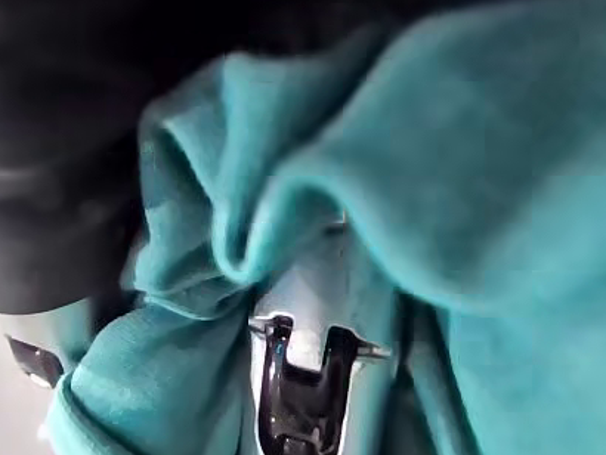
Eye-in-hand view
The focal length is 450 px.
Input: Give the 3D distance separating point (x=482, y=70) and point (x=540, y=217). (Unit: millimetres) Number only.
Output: 33
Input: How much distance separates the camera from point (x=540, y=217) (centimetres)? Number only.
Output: 7.3
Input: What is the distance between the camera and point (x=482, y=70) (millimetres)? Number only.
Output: 91
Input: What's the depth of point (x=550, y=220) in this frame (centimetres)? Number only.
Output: 7.4
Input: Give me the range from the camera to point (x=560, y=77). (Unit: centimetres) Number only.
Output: 9.2
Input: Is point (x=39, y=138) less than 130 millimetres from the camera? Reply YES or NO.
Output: YES.
